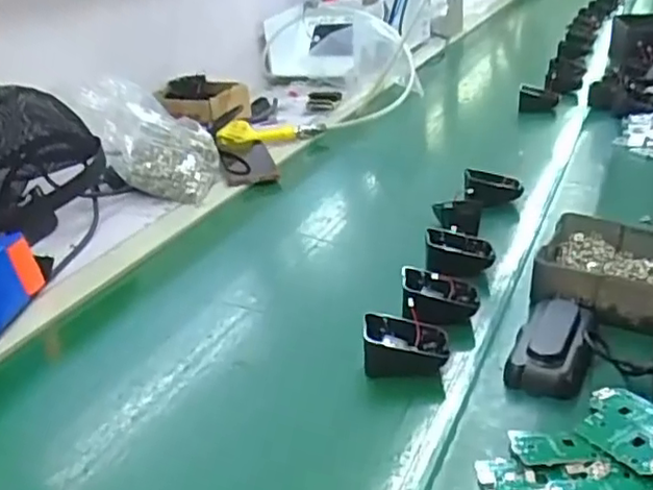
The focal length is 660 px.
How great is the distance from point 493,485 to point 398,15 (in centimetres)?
134.8

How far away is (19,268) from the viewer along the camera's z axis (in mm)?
652

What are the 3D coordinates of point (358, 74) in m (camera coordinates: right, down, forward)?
(0.069, -0.369, 1.434)

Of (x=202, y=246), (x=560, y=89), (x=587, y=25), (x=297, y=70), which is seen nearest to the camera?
(x=202, y=246)

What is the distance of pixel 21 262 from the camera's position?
2.160 ft

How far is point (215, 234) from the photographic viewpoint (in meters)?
0.870

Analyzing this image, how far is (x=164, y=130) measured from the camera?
3.081 feet

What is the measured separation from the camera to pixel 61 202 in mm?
901

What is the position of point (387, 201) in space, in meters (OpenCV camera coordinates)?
(0.101, -0.071, 1.093)

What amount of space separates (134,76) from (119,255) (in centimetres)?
88.3

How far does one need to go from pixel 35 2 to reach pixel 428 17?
1046 mm

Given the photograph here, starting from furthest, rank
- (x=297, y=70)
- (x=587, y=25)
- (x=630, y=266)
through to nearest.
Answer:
(x=587, y=25) > (x=297, y=70) > (x=630, y=266)

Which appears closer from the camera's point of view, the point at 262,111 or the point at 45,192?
the point at 45,192

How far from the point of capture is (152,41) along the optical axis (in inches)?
57.62

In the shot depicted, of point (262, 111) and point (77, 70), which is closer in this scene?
point (262, 111)

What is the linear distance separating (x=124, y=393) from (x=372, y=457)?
211 millimetres

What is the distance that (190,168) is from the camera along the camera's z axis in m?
0.904

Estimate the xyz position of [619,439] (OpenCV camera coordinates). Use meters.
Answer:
(0.187, 0.125, 0.434)

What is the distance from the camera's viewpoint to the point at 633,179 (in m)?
0.877

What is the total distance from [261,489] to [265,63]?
45.50 inches

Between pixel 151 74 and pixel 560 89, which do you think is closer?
pixel 560 89

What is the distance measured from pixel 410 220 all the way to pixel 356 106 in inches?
12.87

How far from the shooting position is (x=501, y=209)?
79.2 cm
